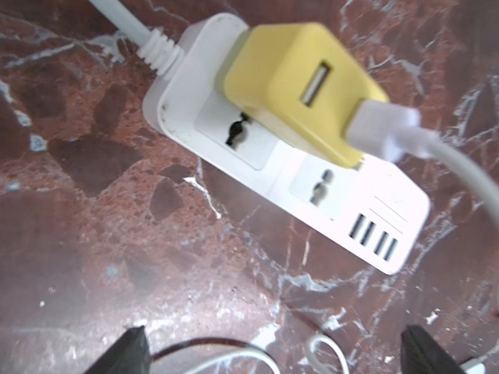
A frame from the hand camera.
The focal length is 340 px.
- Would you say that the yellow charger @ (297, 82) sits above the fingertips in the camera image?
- Yes.
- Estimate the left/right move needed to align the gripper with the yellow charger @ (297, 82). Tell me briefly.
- Close to 0.006 m right.
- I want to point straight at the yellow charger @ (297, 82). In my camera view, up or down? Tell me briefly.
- Camera frame says up.
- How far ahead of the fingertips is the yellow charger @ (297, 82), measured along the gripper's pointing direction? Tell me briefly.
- 0.024 m along the approach axis.
